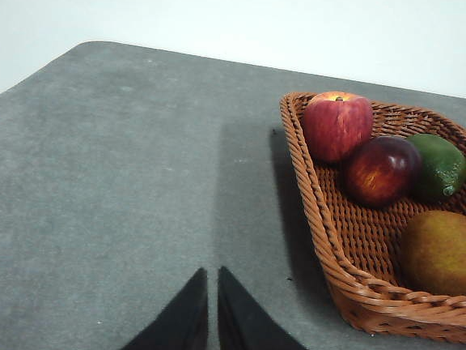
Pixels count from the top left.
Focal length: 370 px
(1) By how much, and which way, is the green fruit at [443, 169] off to the side of the gripper (mm)?
Solution: 202 mm to the right, more or less.
(2) In which direction and by how much should the end effector translate sideways to align with the brown wicker basket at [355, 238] (mm)?
Solution: Looks like 115 mm to the right.
